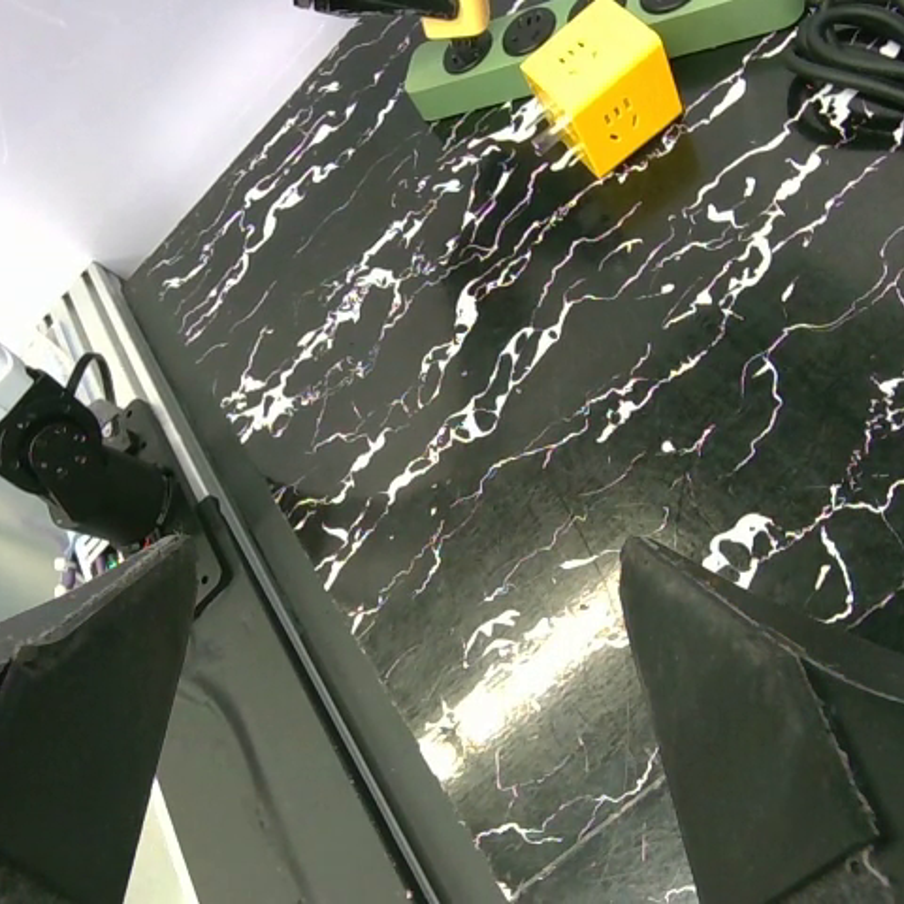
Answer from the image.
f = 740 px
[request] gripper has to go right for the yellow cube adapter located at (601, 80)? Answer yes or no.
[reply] yes
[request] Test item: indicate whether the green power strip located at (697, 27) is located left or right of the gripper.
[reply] right
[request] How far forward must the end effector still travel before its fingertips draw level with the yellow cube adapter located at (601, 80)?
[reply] about 0.32 m
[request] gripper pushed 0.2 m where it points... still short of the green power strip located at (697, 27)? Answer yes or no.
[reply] yes
